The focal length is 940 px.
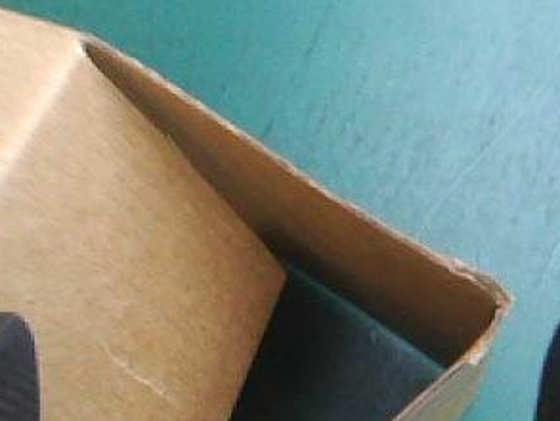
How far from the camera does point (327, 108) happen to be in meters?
0.378

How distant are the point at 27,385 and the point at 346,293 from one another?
0.239 meters

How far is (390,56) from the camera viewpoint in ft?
1.235

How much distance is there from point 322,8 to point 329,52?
19mm

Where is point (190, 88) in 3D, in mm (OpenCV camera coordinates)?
(-37, -51, 390)

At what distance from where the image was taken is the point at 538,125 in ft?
1.191

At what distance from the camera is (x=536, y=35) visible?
36.7cm

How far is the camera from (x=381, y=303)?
320 mm

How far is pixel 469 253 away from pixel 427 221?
2.0 cm

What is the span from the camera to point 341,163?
375 millimetres

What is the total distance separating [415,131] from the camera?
37.1 cm

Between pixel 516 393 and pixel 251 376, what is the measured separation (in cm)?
9.9

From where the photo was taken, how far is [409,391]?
1.178ft

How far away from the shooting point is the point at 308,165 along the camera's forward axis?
1.238 ft

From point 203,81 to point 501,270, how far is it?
0.464 feet

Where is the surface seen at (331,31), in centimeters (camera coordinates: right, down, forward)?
(2.1, -7.3, 38.2)

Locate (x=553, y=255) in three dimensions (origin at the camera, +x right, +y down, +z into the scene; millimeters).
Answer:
(102, 17, 356)

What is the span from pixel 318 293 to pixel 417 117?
7.9cm
